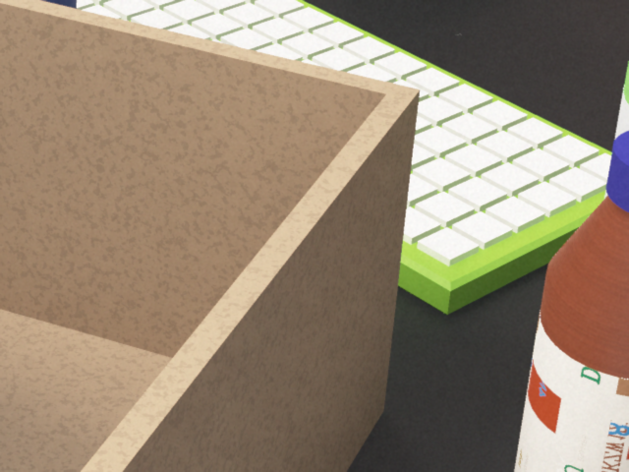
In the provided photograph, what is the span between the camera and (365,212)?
560 millimetres

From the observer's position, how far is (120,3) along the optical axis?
869mm

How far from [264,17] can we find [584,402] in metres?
0.37

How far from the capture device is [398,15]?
0.92m

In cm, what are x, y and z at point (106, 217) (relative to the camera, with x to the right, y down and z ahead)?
(-6.9, -0.6, 64.2)

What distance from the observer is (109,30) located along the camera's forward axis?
23.91 inches

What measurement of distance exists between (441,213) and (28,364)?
0.563ft

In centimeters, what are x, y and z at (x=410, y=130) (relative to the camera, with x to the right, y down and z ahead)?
(2.9, -3.2, 58.7)

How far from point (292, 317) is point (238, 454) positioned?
0.04 meters

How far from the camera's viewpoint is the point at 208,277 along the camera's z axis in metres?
0.64

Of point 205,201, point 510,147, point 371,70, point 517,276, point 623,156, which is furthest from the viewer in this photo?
point 371,70

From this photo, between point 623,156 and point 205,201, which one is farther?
point 205,201

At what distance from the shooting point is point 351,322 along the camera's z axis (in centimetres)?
57.7

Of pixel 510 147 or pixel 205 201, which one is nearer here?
pixel 205 201

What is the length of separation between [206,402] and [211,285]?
0.585ft

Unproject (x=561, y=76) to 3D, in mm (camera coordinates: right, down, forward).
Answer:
(112, -72, 878)

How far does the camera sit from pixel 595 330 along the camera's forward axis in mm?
526

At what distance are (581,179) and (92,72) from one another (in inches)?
8.98

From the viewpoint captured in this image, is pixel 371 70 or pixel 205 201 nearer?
pixel 205 201

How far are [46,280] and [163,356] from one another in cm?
4.8

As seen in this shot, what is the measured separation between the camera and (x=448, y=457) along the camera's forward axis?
62.9 cm

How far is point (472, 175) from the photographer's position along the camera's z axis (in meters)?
0.76

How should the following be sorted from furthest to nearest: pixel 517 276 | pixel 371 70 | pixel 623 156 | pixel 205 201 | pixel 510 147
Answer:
pixel 371 70
pixel 510 147
pixel 517 276
pixel 205 201
pixel 623 156
